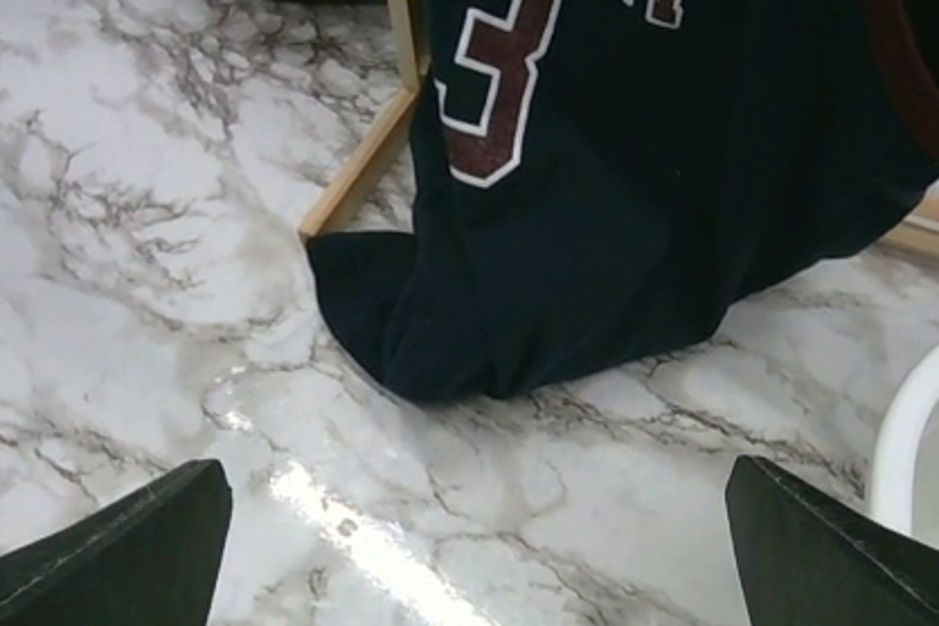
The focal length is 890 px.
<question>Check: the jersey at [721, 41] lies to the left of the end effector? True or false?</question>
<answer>False</answer>
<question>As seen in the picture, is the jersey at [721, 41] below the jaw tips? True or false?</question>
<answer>False</answer>
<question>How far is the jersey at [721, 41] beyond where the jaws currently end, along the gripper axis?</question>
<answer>About 22.8 cm</answer>
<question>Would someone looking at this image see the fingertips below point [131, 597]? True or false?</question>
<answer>False</answer>
